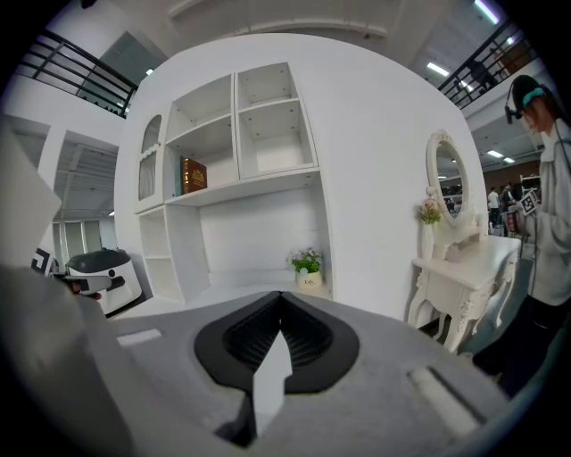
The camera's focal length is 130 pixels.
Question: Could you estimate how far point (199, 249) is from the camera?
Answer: 70.1 centimetres

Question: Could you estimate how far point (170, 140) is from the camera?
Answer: 47.5 centimetres

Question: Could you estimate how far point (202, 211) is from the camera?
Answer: 73.7 centimetres

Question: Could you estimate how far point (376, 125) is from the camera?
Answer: 59.4 centimetres

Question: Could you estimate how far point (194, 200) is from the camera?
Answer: 56.5 centimetres

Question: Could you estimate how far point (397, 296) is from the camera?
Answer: 66.0 centimetres

